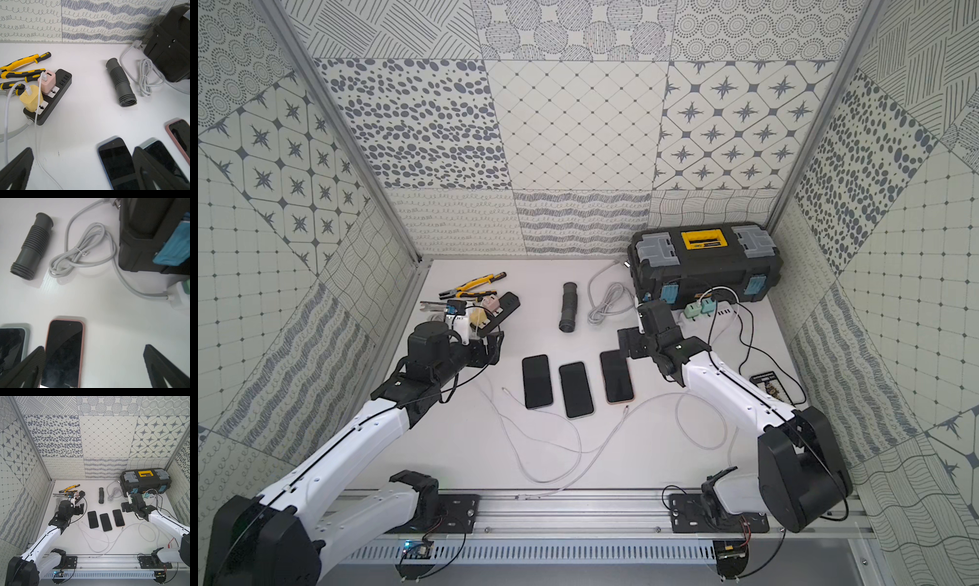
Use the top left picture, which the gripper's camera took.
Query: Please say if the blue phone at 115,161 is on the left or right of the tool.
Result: Hmm, right.
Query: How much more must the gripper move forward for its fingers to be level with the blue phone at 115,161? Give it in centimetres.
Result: 8.6 centimetres from the fingertips.
